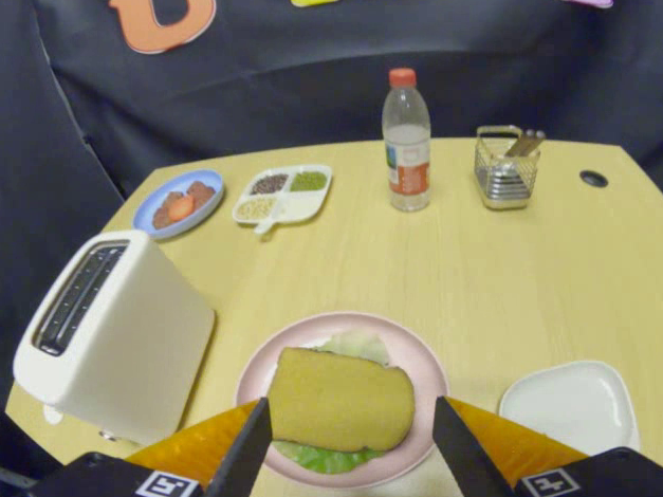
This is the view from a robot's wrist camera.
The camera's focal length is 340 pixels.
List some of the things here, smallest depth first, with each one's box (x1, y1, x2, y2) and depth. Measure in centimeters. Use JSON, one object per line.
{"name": "white toaster", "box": [13, 229, 215, 444], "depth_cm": 23.0}
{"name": "white divided dish", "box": [498, 361, 641, 456], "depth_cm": 24.3}
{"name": "bread slice", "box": [268, 348, 415, 452], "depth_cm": 26.7}
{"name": "pink plate", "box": [236, 312, 448, 489], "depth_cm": 31.8}
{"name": "green lettuce", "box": [273, 329, 389, 474], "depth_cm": 32.6}
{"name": "plastic bottle", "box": [383, 68, 430, 211], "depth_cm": 38.9}
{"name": "wire basket", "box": [474, 126, 539, 209], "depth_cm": 44.1}
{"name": "white divided dish", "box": [233, 164, 333, 225], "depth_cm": 52.8}

